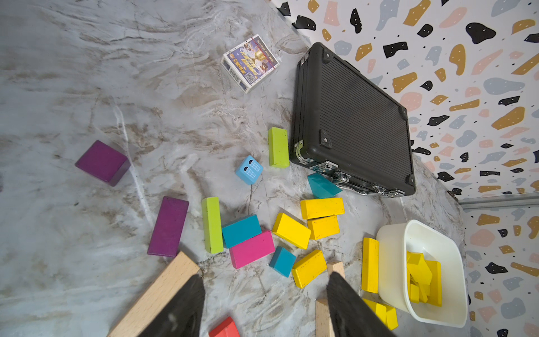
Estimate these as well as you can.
- the tan bar located at [157, 291] lateral offset from jaws: 112 mm to the left.
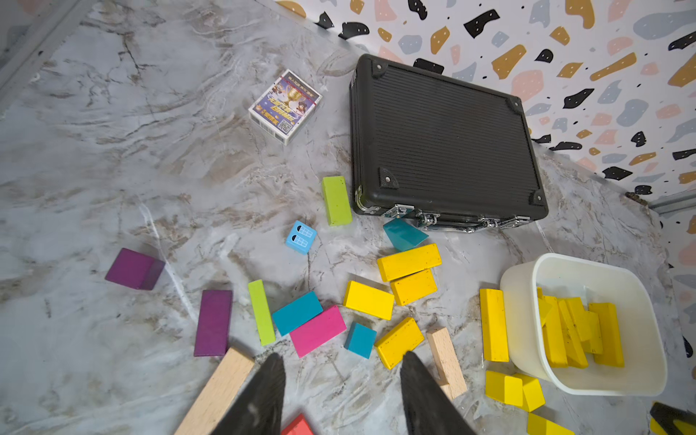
- the card box located at [284, 105] lateral offset from jaws: 80 mm to the left.
